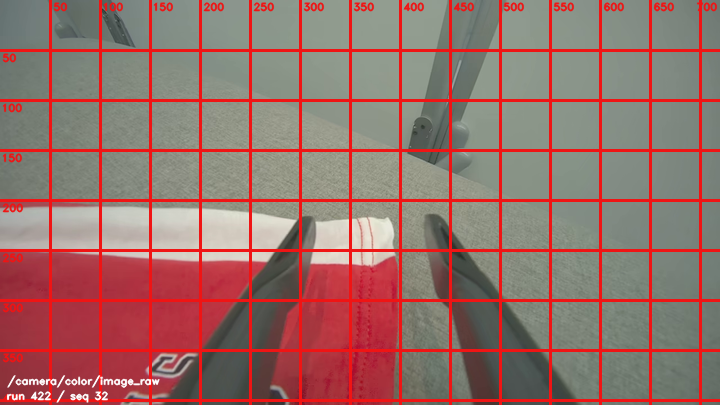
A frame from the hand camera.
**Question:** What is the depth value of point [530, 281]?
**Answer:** Around 0.18 m

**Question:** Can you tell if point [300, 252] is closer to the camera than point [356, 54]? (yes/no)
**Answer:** Yes

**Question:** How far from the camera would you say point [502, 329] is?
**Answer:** Around 0.06 m

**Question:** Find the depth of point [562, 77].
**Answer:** Around 0.34 m

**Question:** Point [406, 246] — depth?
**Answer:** Around 0.18 m

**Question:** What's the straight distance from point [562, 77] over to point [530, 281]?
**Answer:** Around 0.30 m

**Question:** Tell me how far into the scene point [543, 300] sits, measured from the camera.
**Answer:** Around 0.17 m

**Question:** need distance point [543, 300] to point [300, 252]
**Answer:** Around 0.16 m

